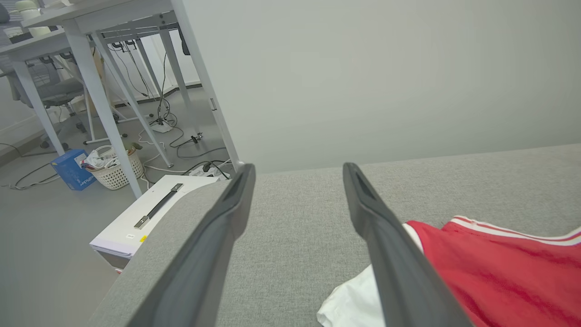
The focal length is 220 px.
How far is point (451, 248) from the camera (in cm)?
21.2
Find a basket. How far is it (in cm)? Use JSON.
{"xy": [111, 177], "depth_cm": 113.6}
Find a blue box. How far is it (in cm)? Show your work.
Pixel: (77, 177)
Edge pixels: (65, 153), (86, 186)
Apparent size = √((86 - 65)² + (186 - 153)²) = 39 px
Actual size ≈ 21.8 cm
Depth = focal length · actual size / apparent size = 220 · 21.8 / 39 = 123.0 cm
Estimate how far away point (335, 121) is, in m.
0.588
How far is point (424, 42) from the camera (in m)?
0.456
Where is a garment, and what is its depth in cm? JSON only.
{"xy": [509, 270], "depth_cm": 19.0}
